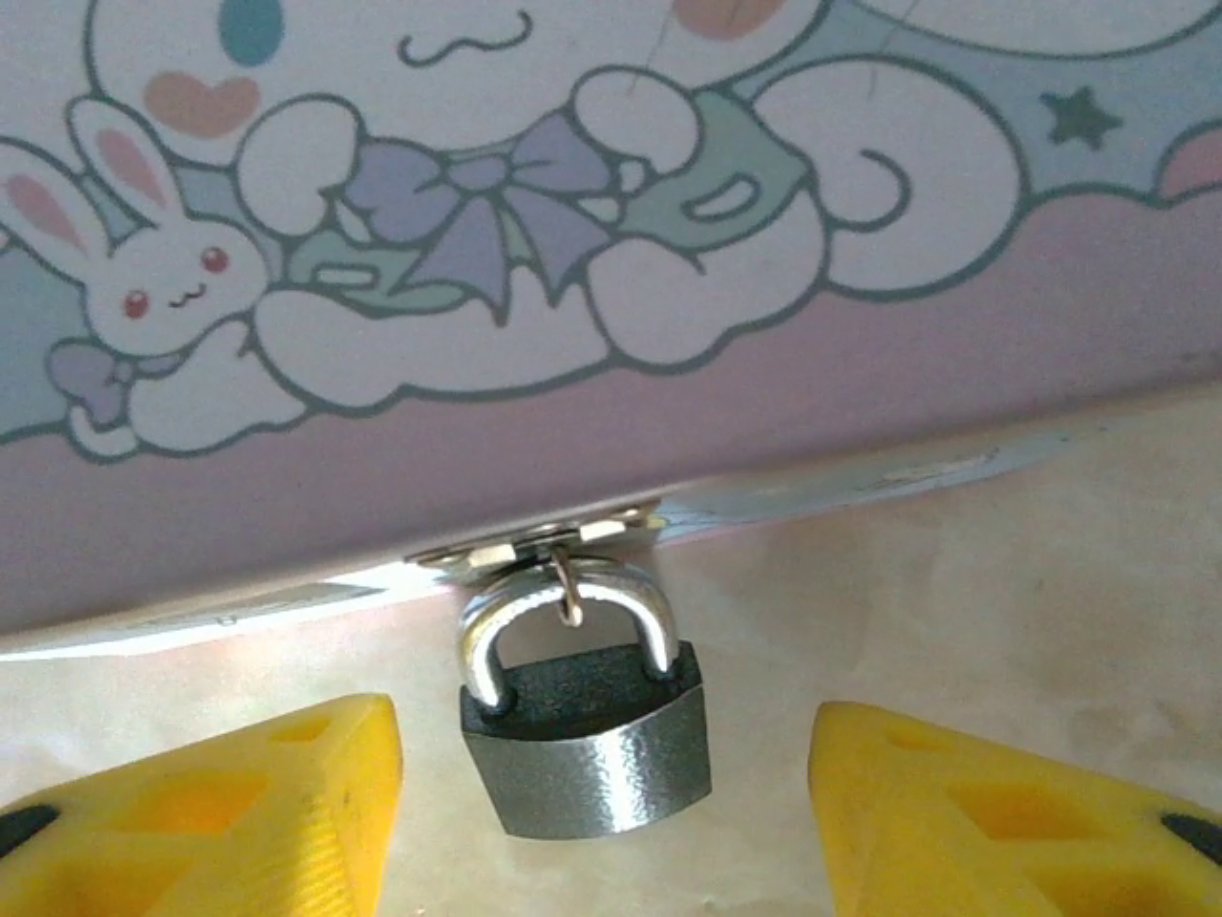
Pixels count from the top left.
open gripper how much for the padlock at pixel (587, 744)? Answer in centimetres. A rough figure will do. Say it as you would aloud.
three centimetres
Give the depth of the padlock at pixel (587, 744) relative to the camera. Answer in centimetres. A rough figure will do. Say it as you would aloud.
nine centimetres
